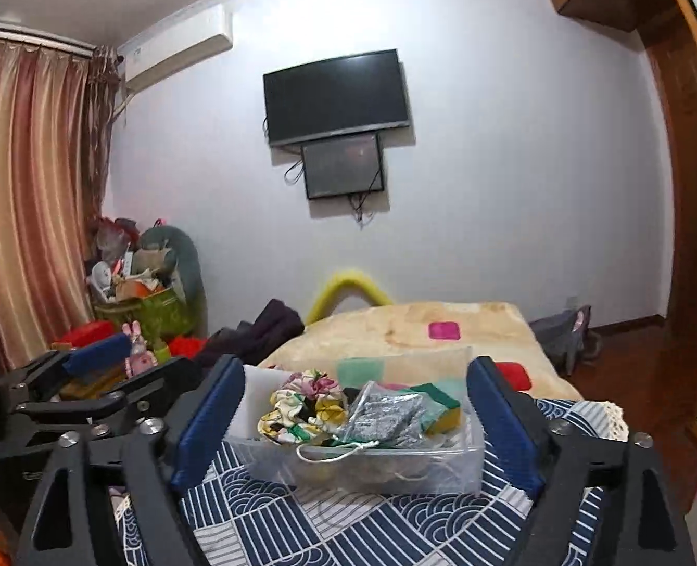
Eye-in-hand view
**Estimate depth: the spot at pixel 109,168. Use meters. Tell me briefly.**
The distance between the lens and the spot at pixel 109,168 is 1.780 m.

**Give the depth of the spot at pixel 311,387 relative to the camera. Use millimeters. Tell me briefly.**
Seen from the camera, the spot at pixel 311,387 lies at a depth of 298 mm.

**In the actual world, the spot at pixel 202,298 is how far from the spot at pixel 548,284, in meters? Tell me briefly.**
Going straight from the spot at pixel 202,298 to the spot at pixel 548,284 covers 2.057 m.

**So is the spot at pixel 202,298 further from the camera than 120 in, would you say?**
no

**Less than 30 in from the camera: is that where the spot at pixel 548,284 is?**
no

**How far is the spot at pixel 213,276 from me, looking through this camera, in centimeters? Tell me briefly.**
The depth of the spot at pixel 213,276 is 184.5 cm.

